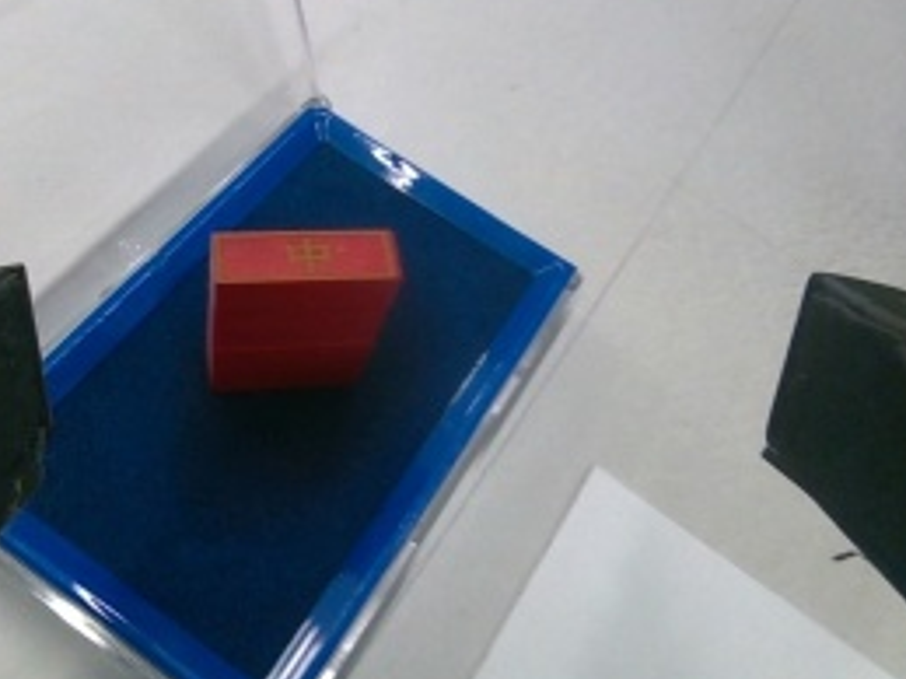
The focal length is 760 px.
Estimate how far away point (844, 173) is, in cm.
25.5
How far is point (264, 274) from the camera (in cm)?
12.8
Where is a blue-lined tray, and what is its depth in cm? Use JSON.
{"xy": [145, 526], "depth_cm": 14.7}
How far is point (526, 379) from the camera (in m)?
0.194
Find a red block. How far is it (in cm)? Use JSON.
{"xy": [306, 309], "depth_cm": 13.7}
